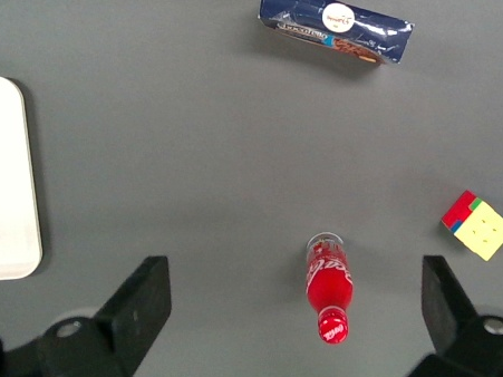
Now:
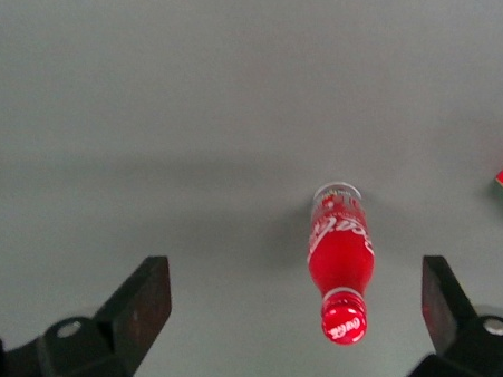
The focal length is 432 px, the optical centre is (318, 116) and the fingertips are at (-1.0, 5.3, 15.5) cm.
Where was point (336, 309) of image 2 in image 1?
[327, 319]
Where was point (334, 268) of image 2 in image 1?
[324, 295]
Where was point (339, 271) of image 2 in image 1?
[327, 296]
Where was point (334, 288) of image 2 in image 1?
[325, 307]
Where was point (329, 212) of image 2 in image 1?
[319, 256]
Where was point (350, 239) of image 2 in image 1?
[335, 274]
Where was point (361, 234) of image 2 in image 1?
[342, 270]
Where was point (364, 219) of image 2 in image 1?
[344, 258]
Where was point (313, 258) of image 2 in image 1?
[310, 288]
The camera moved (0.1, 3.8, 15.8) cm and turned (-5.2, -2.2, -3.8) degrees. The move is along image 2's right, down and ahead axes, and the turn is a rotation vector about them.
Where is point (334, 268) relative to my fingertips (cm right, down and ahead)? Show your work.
Same point in image 1: (324, 295)
Lens distortion: small, but the parallax is too slight for a reliable depth
Estimated depth ≈ 30.7 cm
Right of the camera = (x - centre x) × depth / focal length = (334 - 318) × 30.7 / 432 = 1.1 cm
Down from the camera = (y - centre y) × depth / focal length = (268 - 116) × 30.7 / 432 = 10.8 cm
From the fingertips = (right, down, depth) - fingertips = (1.1, 10.8, 30.7) - (-1.0, 5.3, 15.5) = (2.1, 5.5, 15.2) cm
Is that point where the fingertips would close? no
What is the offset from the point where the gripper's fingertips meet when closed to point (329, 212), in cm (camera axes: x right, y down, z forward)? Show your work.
Same point in image 1: (319, 256)
Lens distortion: small
Without the rotation = (319, 256) rotated by (5.2, 2.2, 3.8) degrees = (328, 214)
Shift in y = 214 - 212 = 2 px, too small to triangulate
Estimated depth ≈ 37.6 cm
Right of the camera = (x - centre x) × depth / focal length = (329 - 318) × 37.6 / 432 = 1.0 cm
Down from the camera = (y - centre y) × depth / focal length = (212 - 116) × 37.6 / 432 = 8.4 cm
From the fingertips = (right, down, depth) - fingertips = (1.0, 8.4, 37.6) - (-1.0, 5.3, 15.5) = (2.0, 3.1, 22.1) cm
Is that point where the fingertips would close? no
